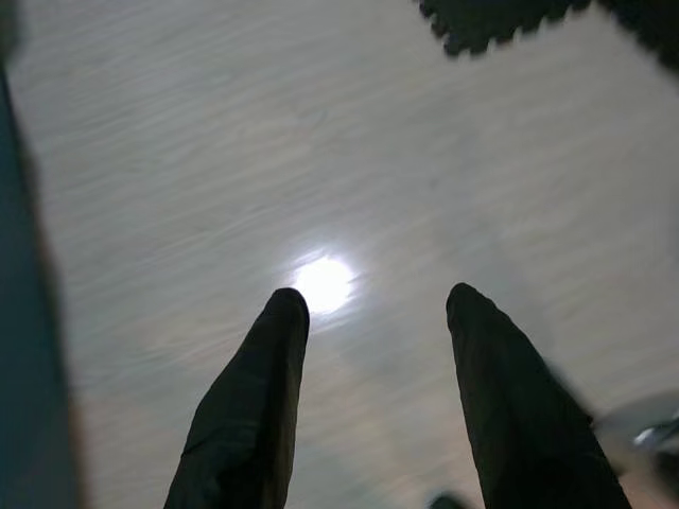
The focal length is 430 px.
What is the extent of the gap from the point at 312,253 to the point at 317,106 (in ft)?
0.981

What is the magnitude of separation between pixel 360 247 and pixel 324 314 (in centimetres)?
12.6

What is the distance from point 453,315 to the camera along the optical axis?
0.094 meters

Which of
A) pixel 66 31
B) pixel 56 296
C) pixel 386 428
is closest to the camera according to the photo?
pixel 386 428

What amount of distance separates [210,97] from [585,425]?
2.942ft

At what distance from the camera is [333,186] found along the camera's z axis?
2.535ft

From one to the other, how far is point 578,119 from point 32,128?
1.058 m

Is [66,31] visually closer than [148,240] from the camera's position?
No

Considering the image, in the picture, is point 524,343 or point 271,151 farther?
point 271,151

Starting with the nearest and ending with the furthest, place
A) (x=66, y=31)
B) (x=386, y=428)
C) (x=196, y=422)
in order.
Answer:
(x=196, y=422) → (x=386, y=428) → (x=66, y=31)

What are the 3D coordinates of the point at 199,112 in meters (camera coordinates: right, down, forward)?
(-0.268, -0.278, 0.836)

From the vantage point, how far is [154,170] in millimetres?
820

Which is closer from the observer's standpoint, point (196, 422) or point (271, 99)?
point (196, 422)

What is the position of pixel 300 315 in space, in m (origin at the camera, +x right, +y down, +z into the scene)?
(-0.008, 0.012, 0.091)

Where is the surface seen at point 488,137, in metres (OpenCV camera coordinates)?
(0.271, -0.218, 0.787)

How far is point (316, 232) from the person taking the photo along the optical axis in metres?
0.743

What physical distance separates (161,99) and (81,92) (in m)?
0.175

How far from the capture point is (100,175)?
829 millimetres

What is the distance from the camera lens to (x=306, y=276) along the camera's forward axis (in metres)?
0.720

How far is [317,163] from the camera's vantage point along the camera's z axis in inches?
31.17

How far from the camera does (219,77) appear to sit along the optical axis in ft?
2.813

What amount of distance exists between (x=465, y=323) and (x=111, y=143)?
916 mm

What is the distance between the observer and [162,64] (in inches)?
34.29
